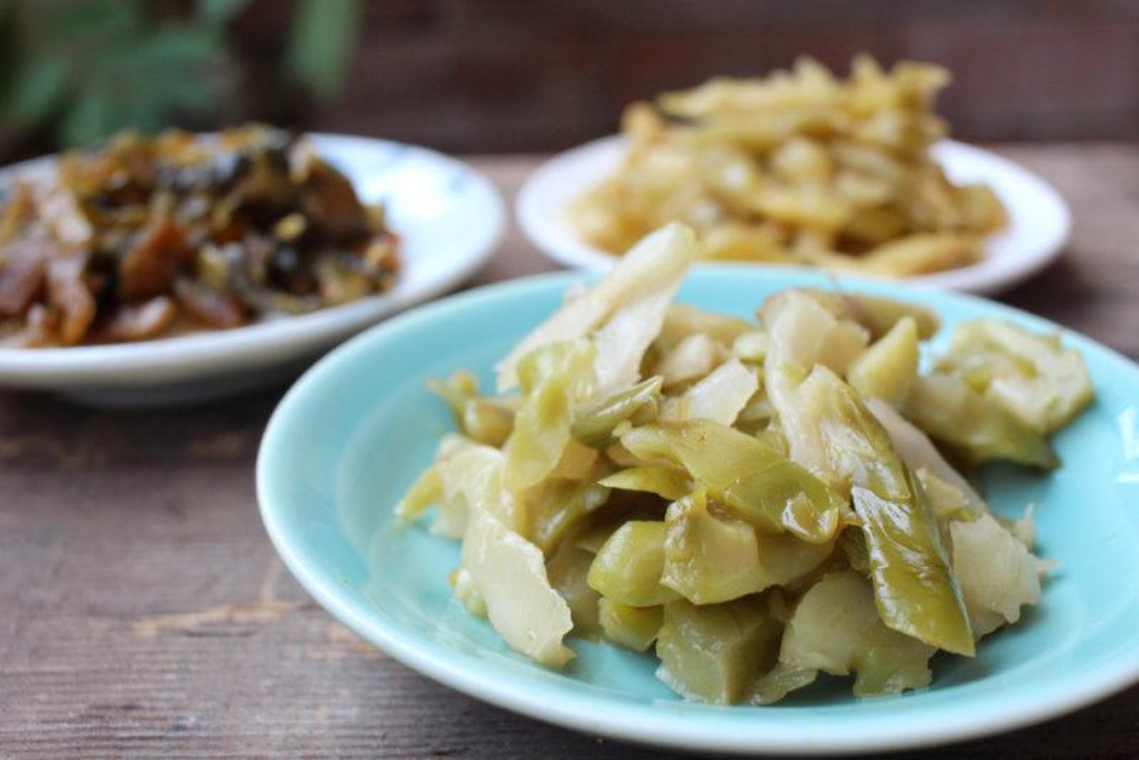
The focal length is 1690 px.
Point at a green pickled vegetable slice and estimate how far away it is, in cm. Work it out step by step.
Position in the image: (891, 521)
Endpoints: (820, 367), (957, 652)
Size in the image = sqrt((957 - 820)^2 + (652 - 367)^2) = 316 px
Physical size ≈ 5.1 cm
Depth = focal length * physical size / size in the image = 1690 * 5.1 / 316 = 27.3 cm
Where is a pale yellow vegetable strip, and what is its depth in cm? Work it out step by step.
Position in the image: (517, 591)
Endpoints: (474, 517), (560, 666)
Size in the image = sqrt((560 - 474)^2 + (666 - 517)^2) = 172 px
Physical size ≈ 2.9 cm
Depth = focal length * physical size / size in the image = 1690 * 2.9 / 172 = 28.5 cm
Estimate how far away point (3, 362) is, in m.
0.39
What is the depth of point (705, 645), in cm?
27.5
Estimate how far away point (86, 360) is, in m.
0.39
